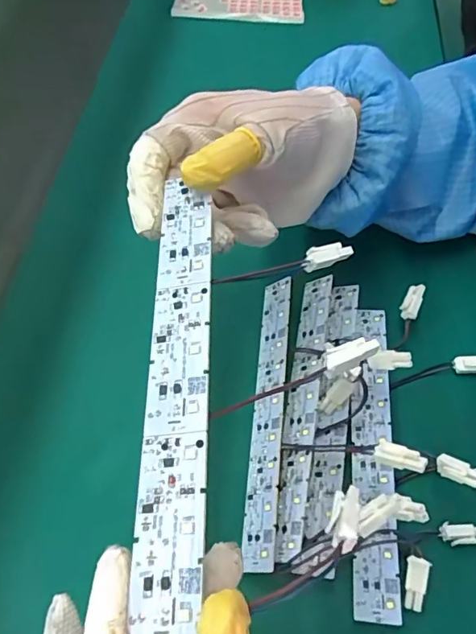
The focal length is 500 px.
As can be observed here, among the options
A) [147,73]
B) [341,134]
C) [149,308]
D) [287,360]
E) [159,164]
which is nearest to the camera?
[159,164]

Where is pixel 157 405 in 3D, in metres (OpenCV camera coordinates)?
(-0.030, 0.033, 0.184)

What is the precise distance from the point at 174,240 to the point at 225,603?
14.5 centimetres

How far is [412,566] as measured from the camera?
0.875 feet

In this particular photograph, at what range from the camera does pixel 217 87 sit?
56.6cm

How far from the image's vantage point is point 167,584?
0.15 meters

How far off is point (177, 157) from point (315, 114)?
0.07 metres

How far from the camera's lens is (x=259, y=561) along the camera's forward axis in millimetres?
267

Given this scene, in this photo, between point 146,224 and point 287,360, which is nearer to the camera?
point 146,224

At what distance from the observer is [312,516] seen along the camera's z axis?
0.28 metres

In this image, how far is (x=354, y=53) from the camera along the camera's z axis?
31.4cm

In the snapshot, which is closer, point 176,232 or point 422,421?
point 176,232

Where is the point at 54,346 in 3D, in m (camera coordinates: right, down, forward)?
(-0.141, 0.023, 0.381)

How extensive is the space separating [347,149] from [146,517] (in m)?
0.22

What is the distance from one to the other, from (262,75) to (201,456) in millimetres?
529

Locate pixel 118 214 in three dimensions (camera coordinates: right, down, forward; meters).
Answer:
(-0.110, -0.095, 0.460)

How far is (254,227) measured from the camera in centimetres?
25.3

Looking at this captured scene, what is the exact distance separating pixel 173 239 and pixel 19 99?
0.53 metres

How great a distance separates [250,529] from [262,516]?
0.43 inches

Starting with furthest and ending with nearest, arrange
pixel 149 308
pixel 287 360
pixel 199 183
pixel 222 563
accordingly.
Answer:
pixel 149 308
pixel 287 360
pixel 199 183
pixel 222 563

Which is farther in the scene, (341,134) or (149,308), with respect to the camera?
(149,308)

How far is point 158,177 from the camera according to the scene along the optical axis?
24.3 cm

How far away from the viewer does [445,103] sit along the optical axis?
0.34m
